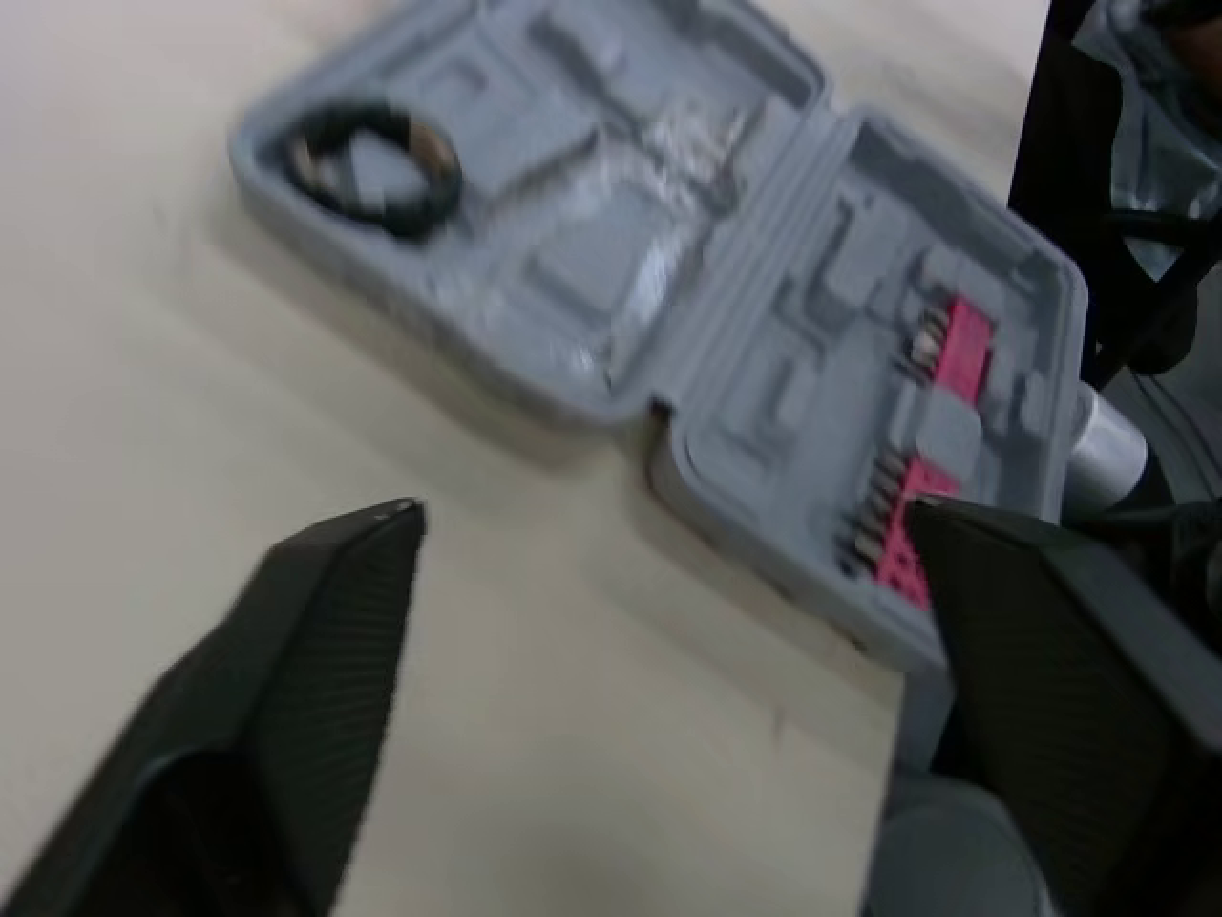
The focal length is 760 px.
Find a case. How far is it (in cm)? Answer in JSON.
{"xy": [722, 253], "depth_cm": 22.7}
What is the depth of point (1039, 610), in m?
0.073
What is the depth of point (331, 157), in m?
0.192
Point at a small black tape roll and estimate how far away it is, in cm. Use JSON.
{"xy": [329, 128], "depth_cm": 19.4}
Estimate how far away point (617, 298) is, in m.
0.213
